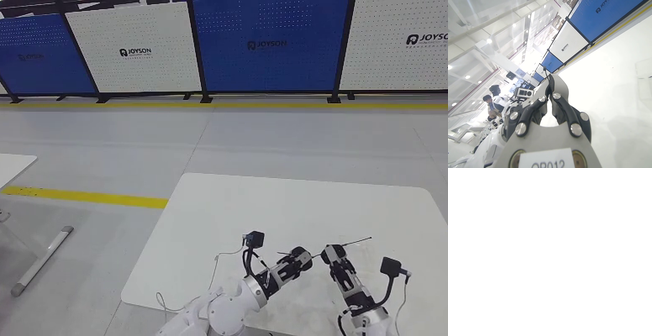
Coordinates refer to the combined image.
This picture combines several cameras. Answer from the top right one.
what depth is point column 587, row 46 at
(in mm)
2127 mm

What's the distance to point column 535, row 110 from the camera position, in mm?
80 mm

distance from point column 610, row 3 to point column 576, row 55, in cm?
131.0 cm

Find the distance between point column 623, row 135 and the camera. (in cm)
13.1 cm

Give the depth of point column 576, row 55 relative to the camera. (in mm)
2489 mm

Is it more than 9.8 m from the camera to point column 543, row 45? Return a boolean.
false

